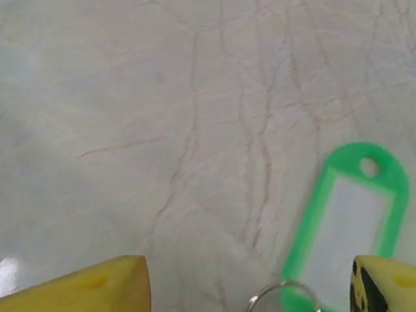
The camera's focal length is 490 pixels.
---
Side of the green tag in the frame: right.
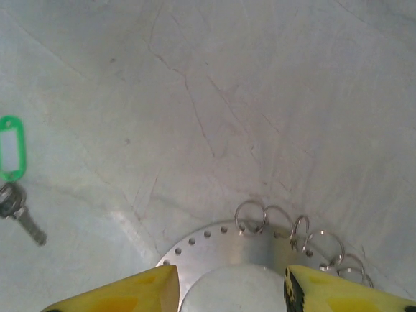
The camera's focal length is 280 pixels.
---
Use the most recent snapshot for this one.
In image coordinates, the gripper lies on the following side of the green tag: right.
